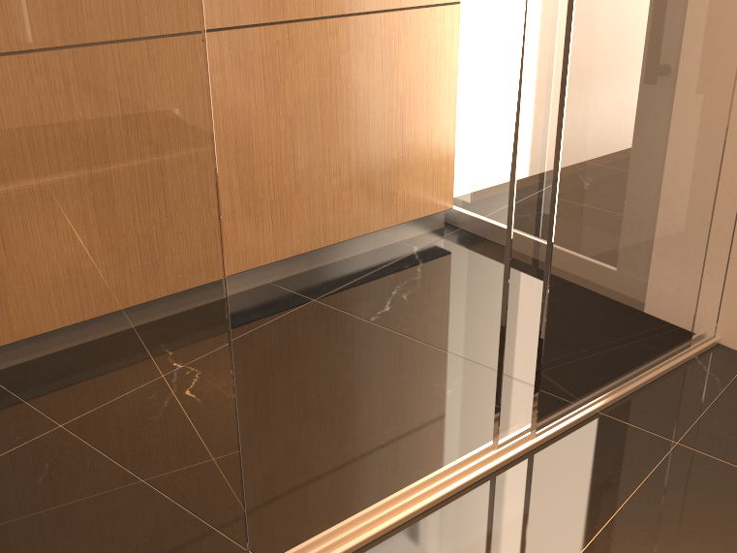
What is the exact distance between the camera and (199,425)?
1.57 m

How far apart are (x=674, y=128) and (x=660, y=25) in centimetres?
29

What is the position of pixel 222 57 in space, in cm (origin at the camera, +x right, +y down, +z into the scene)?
(-46, -69, 271)

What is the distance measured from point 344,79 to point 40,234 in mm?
1917

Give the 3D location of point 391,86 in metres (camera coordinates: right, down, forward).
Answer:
(0.09, -0.70, 3.18)

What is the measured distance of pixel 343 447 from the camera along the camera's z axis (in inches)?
88.8

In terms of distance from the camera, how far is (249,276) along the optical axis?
312 centimetres

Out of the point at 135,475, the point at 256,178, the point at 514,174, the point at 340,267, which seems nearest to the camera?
the point at 135,475

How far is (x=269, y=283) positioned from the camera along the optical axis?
3184 millimetres

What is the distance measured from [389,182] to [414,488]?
5.01 feet

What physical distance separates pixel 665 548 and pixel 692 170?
1.01 m

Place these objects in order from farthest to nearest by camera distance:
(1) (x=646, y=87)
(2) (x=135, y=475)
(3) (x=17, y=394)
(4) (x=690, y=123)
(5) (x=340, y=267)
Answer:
1. (5) (x=340, y=267)
2. (4) (x=690, y=123)
3. (1) (x=646, y=87)
4. (2) (x=135, y=475)
5. (3) (x=17, y=394)

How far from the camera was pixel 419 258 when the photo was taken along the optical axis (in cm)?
339

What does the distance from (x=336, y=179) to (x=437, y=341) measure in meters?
0.76

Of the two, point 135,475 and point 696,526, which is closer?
point 135,475

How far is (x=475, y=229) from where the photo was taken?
3595 millimetres

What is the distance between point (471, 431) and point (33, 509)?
4.03 feet

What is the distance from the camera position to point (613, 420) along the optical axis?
7.73ft

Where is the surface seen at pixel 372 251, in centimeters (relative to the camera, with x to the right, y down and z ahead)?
(2, -10, 345)

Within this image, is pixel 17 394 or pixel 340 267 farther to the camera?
pixel 340 267

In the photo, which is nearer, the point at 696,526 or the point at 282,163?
the point at 696,526

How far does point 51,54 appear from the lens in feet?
3.92

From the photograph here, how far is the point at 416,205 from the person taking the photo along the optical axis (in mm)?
3465
